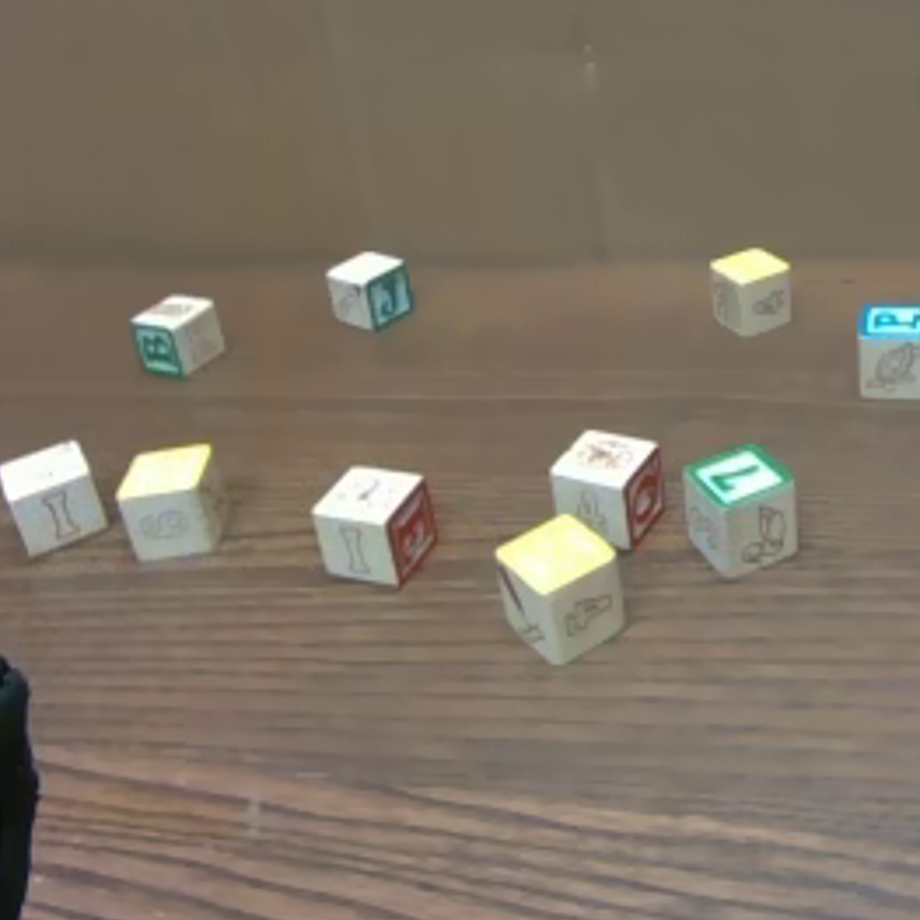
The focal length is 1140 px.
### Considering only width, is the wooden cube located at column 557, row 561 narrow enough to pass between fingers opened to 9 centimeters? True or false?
true

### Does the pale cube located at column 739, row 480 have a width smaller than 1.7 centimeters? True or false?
false

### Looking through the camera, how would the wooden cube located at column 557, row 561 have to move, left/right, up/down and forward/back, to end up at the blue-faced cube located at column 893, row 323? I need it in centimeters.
right by 13.5, then up by 7.4, then forward by 11.6

